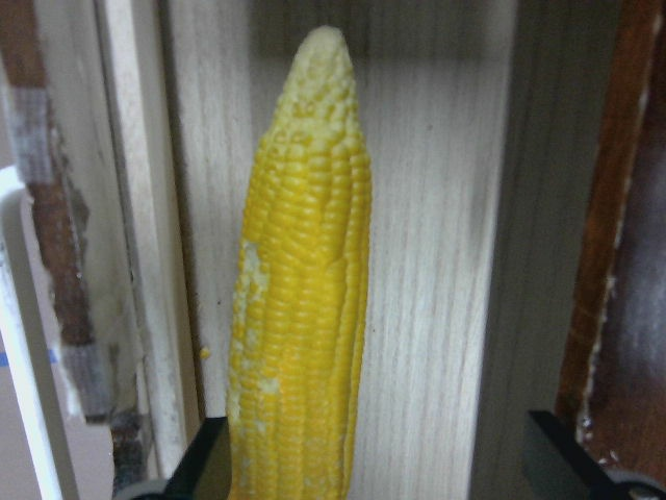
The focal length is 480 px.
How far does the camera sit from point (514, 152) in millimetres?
193

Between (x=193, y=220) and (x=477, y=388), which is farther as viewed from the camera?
(x=477, y=388)

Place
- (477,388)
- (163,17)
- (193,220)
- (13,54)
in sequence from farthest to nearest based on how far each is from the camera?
1. (477,388)
2. (193,220)
3. (163,17)
4. (13,54)

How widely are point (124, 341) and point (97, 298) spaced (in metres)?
0.02

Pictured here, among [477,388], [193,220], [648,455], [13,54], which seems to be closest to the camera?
[13,54]

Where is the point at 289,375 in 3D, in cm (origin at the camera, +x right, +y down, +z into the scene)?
(-1.2, 3.4, 13.1)

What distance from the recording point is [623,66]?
4.39 inches

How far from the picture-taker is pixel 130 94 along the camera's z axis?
13.6cm

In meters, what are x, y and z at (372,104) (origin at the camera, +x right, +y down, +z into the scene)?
(0.014, -0.056, 0.185)

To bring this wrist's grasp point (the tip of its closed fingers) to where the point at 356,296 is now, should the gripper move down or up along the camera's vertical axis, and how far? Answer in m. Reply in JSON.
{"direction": "up", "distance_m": 0.045}

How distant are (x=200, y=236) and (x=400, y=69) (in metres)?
0.10

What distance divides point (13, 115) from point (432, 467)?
0.23 m

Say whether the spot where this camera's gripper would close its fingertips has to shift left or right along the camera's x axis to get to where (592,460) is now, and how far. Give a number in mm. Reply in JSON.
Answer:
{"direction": "right", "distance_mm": 49}

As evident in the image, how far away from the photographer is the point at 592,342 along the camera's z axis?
0.13 m

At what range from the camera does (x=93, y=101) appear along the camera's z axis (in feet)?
0.41

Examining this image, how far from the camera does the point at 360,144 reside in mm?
125

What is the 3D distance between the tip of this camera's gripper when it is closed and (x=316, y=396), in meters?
0.04

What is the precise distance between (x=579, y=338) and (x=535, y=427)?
1.10 inches

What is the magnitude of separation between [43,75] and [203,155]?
0.09 metres

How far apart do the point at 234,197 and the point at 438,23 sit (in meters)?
0.10

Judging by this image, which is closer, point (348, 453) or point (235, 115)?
point (348, 453)

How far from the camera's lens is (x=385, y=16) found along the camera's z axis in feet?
0.57

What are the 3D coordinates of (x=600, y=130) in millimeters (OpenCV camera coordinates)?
(67, -30, 121)

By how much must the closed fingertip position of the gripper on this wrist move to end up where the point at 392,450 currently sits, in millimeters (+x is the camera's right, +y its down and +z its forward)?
(15, 39, 74)

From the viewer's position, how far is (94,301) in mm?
120

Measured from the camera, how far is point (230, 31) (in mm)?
176

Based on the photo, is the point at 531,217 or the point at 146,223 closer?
the point at 146,223
